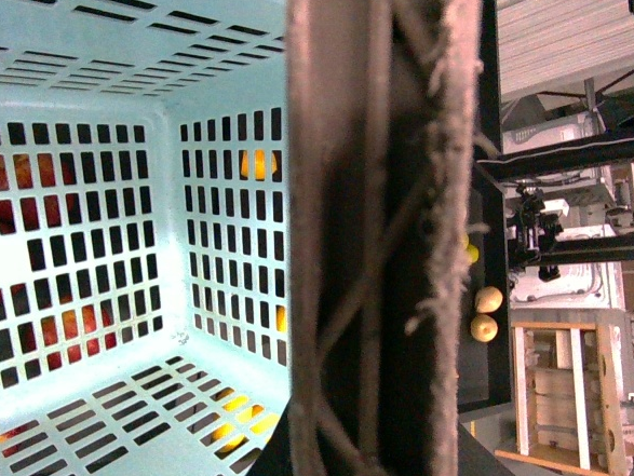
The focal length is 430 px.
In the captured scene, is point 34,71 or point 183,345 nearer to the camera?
point 34,71

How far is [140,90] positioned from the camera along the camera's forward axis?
0.953 ft

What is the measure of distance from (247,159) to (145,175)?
0.097 meters

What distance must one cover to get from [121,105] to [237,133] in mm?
89

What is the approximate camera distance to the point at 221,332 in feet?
1.121

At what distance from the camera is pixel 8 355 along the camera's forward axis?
0.272 metres

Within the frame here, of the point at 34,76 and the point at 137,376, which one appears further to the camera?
the point at 137,376

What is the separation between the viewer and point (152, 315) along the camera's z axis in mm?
350

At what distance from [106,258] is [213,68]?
0.530 ft

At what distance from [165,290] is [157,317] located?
0.079 ft

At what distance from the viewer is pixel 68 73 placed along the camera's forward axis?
231 millimetres

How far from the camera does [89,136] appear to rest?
0.292m

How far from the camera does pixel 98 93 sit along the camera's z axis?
11.09 inches

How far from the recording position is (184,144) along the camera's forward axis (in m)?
0.321

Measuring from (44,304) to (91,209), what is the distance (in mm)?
72

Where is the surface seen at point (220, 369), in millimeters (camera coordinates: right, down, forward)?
(-75, 102, 329)

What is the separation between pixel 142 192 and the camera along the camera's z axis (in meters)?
0.327

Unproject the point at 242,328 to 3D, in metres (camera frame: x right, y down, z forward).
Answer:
(-0.057, 0.069, 0.324)

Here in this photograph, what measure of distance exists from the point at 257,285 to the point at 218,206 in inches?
2.51

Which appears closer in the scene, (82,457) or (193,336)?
(82,457)

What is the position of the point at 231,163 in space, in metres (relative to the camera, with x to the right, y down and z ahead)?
(-0.058, -0.050, 0.292)
